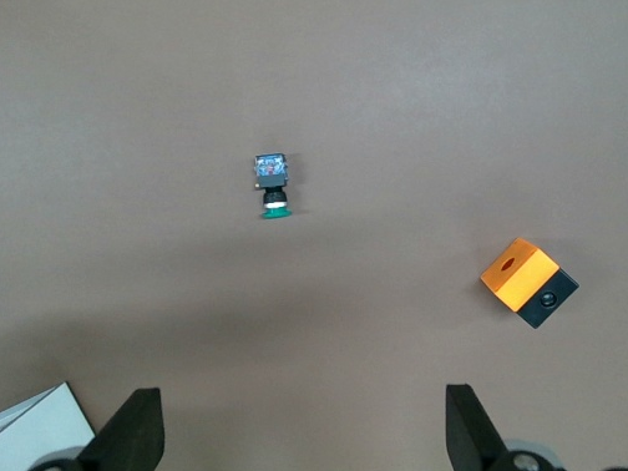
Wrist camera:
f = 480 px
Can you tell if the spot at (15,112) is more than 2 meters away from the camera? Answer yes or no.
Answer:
No.
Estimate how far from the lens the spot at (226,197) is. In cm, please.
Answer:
Approximately 63.1 centimeters.
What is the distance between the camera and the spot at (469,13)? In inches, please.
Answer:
Roughly 22.0 inches from the viewpoint.
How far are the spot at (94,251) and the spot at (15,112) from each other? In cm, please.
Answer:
Around 20.5 centimeters, point to point.
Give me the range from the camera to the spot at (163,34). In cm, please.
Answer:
Its depth is about 60.0 centimeters.
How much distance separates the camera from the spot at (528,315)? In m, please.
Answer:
I'd say 0.544 meters.
